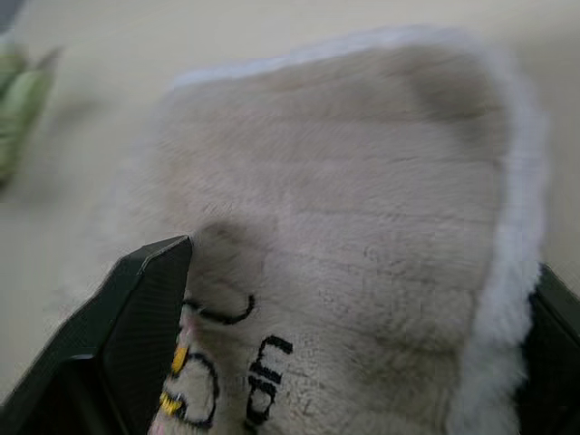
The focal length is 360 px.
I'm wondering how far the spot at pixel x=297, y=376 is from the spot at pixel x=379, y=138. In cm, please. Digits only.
5.9

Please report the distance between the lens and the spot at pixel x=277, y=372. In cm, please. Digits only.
8.1

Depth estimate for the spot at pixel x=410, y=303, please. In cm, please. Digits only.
7.0

